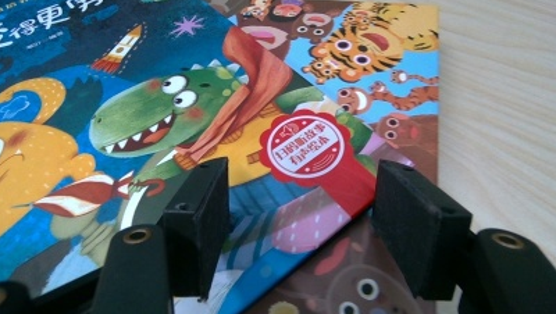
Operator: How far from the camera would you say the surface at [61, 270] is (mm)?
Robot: 89 millimeters
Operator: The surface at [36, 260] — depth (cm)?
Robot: 9.1 centimeters
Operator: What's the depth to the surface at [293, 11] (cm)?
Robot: 18.5 centimeters
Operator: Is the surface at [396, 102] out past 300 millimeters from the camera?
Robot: no
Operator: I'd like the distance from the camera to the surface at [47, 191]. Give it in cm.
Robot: 10.6 centimeters
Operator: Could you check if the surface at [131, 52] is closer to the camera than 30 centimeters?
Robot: yes
